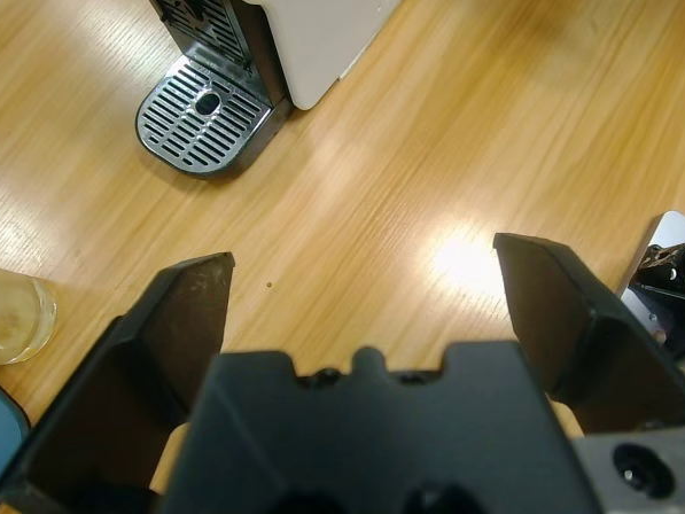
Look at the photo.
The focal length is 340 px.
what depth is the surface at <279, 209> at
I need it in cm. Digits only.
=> 27
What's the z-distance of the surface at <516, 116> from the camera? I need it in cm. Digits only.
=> 27
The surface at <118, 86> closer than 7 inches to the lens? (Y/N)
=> N.
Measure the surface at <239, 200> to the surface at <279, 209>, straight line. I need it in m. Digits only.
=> 0.03
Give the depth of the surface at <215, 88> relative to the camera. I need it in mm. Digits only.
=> 262
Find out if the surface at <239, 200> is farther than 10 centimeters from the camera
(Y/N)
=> Y.
